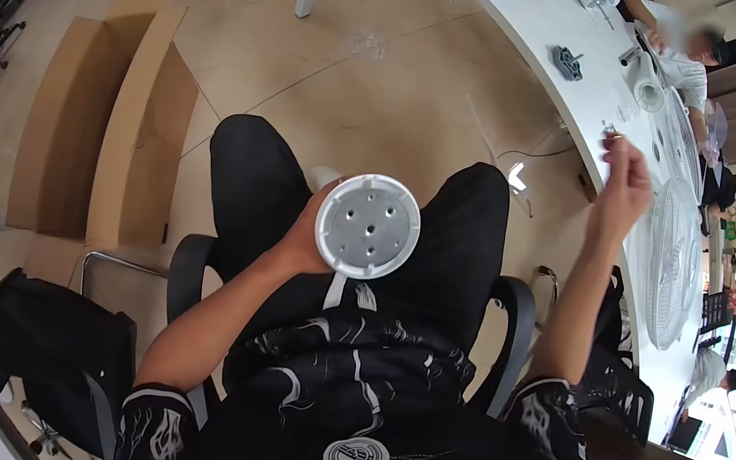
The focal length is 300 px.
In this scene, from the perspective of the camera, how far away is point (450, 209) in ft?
1.768

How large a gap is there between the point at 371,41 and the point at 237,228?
111.0 cm

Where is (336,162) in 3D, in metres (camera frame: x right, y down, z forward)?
(-0.116, -0.248, 1.082)

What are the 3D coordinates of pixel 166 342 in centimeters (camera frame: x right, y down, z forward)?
(-22.2, 12.5, 25.9)

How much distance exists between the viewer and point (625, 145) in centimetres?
21.5

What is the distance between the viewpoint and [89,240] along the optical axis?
0.419m

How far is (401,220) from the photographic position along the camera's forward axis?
0.302 metres

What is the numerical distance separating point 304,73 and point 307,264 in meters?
1.016

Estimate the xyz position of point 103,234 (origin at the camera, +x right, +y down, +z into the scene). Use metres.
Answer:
(-0.529, 0.006, 0.422)

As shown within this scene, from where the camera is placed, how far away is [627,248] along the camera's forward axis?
0.453 m

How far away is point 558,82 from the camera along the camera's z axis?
41.8 centimetres

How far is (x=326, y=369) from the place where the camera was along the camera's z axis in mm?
345

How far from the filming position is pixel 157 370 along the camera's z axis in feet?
0.783

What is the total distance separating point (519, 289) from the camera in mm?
484
